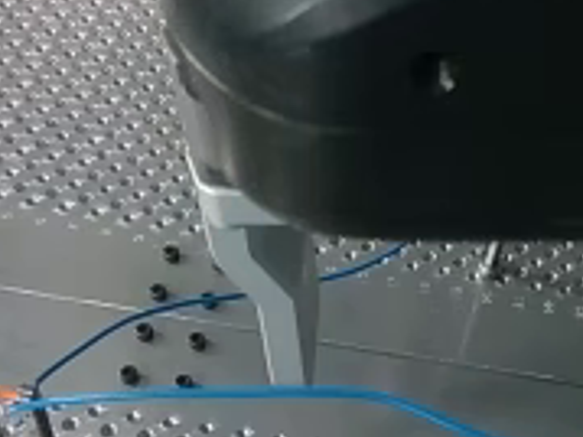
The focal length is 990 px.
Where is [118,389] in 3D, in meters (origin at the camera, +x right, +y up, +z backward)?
(-0.095, -0.095, -0.555)

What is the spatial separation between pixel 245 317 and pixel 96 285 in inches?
3.57

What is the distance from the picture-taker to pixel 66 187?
65.7cm

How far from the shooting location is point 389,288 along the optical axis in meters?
0.611

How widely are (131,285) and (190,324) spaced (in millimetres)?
46

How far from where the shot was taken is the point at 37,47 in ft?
2.443

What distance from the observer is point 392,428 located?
1.782ft

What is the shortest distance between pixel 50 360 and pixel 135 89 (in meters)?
0.230

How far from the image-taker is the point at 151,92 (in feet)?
2.360

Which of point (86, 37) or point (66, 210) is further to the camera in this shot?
point (86, 37)

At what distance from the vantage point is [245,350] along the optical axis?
57.5 cm

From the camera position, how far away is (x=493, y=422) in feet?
1.798

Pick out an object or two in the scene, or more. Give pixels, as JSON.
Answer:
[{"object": "orange-marked clip", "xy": [8, 425]}]

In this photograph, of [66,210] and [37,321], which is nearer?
[37,321]

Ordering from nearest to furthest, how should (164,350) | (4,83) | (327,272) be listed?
(164,350)
(327,272)
(4,83)

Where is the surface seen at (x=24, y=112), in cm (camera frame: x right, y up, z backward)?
(-17.6, 6.9, -70.0)

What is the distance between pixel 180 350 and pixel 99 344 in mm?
46

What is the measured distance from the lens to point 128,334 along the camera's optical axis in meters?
0.581
